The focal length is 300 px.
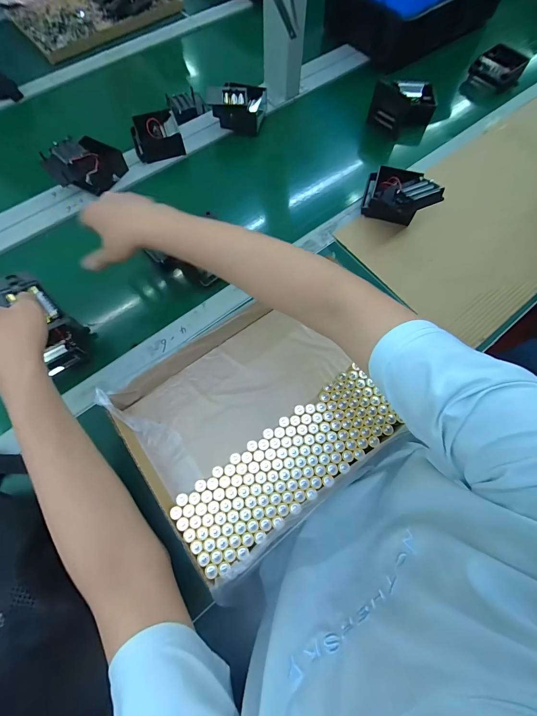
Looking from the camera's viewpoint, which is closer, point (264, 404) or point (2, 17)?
point (264, 404)

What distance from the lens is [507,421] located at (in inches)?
7.56

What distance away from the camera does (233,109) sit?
612mm

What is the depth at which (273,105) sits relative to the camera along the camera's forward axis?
0.679 meters

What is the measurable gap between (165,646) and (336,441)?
0.810 ft

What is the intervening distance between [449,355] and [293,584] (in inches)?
11.89

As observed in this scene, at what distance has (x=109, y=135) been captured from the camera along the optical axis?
96.9 centimetres

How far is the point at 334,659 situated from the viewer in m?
0.241

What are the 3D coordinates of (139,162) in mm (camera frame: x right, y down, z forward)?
(-258, -390, 605)

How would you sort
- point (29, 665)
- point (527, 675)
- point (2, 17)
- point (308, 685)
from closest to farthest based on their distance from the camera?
1. point (527, 675)
2. point (308, 685)
3. point (29, 665)
4. point (2, 17)

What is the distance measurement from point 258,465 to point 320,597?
0.476ft

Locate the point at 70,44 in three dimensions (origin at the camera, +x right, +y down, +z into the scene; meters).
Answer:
(-0.487, -0.771, 0.744)

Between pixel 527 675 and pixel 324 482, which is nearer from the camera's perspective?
pixel 527 675

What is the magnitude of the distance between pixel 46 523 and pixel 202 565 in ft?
0.538

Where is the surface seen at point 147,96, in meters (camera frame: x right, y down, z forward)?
(-0.397, -0.859, 0.993)

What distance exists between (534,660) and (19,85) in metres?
1.169

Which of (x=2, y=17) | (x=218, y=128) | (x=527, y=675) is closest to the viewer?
(x=527, y=675)

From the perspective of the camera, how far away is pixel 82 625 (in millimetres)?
295

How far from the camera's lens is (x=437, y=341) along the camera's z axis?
9.62 inches

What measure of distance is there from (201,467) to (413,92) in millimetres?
886

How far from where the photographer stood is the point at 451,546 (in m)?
0.215

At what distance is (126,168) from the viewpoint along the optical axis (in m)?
0.597
